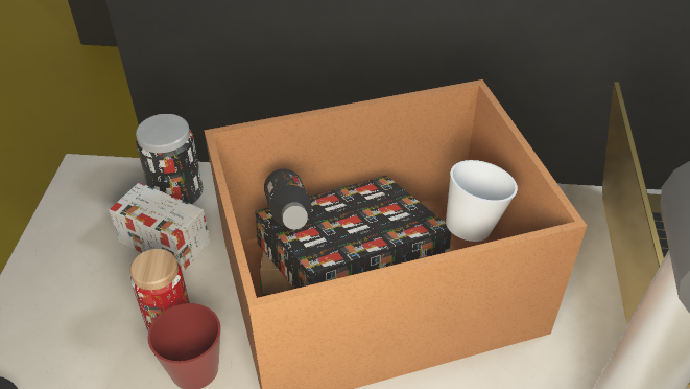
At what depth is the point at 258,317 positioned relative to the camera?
0.785 meters

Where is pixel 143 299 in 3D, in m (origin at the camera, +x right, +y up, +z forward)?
(-0.255, -0.133, 0.942)

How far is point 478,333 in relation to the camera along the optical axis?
94.3 centimetres

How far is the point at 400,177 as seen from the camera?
112.9 centimetres

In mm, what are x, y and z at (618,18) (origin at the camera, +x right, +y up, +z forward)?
(507, 326, 1344)

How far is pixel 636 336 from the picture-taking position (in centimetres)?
57.8

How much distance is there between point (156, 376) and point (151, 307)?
0.304ft

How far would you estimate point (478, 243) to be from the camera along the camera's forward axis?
1119mm

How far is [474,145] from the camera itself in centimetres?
110.7

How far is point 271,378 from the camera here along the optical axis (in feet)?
2.864

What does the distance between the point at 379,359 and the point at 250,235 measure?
0.313 m

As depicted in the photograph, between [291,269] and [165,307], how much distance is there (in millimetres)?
177

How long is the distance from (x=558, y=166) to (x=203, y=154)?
80.2 cm

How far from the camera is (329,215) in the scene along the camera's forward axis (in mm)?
975

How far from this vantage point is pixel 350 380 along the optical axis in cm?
92.9

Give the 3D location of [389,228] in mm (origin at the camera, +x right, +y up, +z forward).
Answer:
(58, -44, 948)
